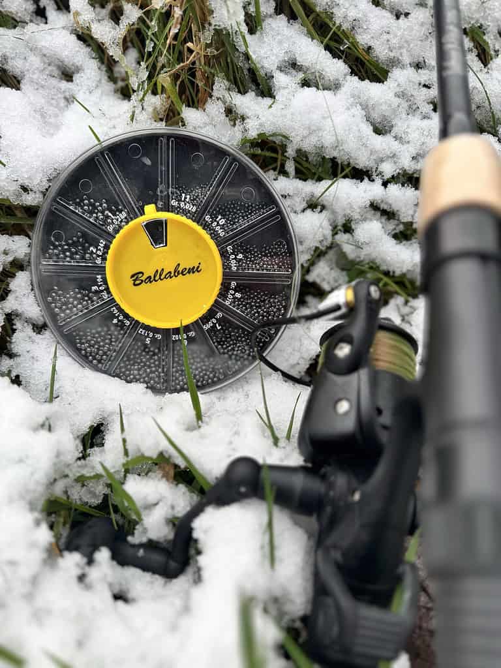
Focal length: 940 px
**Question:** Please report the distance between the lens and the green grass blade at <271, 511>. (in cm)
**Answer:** 32.0 cm

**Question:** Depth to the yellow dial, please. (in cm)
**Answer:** 39.0 cm

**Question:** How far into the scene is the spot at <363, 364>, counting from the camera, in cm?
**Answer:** 33.5 cm

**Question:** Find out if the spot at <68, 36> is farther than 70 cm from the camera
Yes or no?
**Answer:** no

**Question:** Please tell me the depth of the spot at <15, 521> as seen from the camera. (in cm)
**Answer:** 33.1 cm

